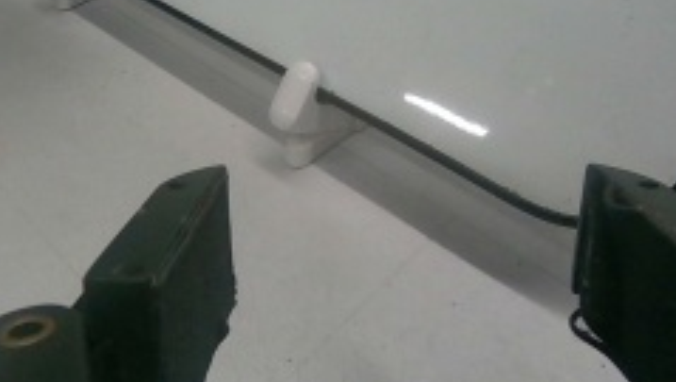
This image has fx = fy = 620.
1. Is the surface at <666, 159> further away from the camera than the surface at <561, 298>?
Nope
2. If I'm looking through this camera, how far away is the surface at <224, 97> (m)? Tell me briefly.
0.239 m.
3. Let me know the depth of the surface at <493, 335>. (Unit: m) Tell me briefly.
Estimated at 0.161 m.
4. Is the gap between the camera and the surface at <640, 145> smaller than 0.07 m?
Nope
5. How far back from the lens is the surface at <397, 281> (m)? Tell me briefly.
Around 0.175 m.
